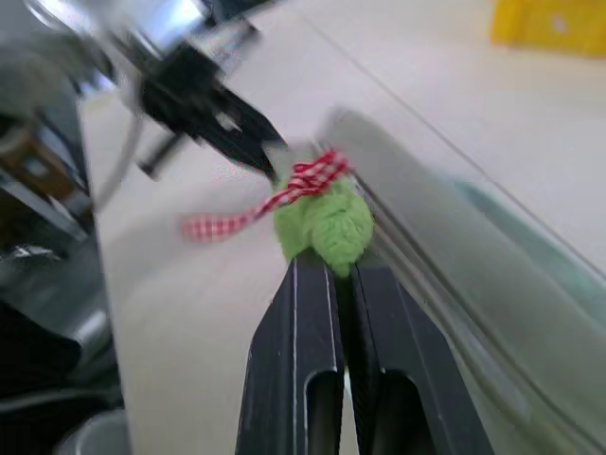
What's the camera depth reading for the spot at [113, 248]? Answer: Roughly 40.6 cm.
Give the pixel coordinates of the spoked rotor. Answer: Not found.
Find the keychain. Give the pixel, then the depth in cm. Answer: [327, 219], 8.6 cm
